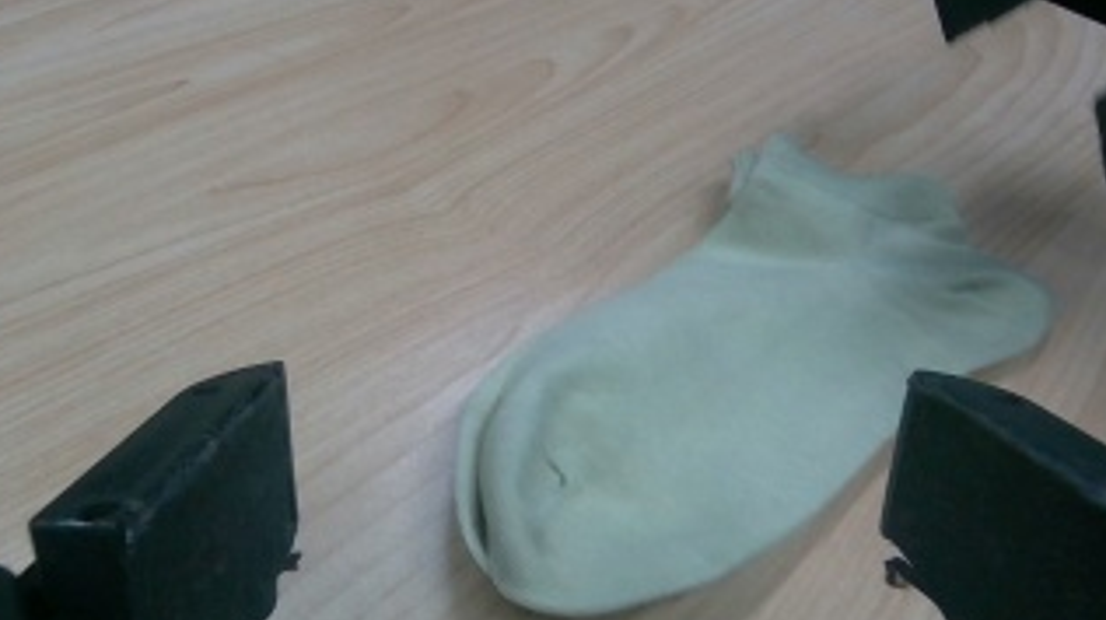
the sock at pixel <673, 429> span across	7 centimeters.
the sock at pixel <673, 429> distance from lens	18 centimeters.
